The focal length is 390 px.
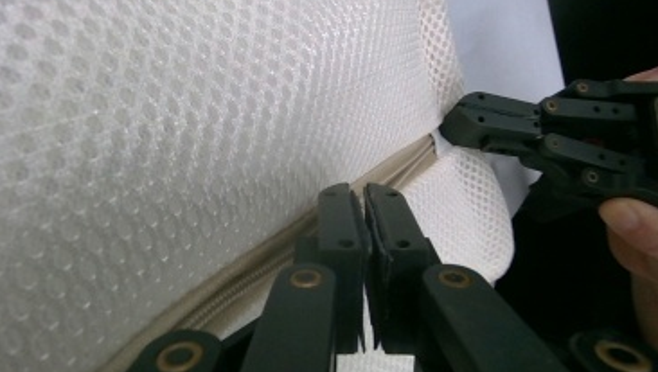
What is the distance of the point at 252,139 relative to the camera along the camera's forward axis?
0.11 m

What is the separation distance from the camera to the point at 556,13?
0.36 m

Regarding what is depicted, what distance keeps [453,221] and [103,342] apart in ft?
0.50

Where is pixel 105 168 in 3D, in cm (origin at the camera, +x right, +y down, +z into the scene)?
(-4.7, -0.4, 8.0)

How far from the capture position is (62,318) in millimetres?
75

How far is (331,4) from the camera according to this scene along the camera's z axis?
0.13 m

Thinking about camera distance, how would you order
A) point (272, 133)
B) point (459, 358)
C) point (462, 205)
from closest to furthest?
1. point (459, 358)
2. point (272, 133)
3. point (462, 205)

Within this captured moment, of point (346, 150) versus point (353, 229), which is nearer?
point (353, 229)

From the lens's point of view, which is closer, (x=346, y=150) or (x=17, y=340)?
(x=17, y=340)

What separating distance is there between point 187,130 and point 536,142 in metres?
0.16

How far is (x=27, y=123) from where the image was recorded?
7.0 centimetres

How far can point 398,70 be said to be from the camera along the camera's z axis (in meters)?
0.16

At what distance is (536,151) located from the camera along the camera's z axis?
18.2 centimetres

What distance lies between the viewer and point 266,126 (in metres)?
0.11

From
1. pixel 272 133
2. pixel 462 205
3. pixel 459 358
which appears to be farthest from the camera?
pixel 462 205

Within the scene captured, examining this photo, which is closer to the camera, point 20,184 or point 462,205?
point 20,184

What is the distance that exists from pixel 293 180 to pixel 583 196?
147 millimetres

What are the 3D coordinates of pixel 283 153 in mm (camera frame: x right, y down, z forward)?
(-14, -10, 117)

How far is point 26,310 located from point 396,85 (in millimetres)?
139

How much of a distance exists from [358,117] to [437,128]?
0.06 meters

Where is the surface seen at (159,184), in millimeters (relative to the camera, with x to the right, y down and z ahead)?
(-39, 0, 89)

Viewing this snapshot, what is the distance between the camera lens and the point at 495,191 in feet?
0.68

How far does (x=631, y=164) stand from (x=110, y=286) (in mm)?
206
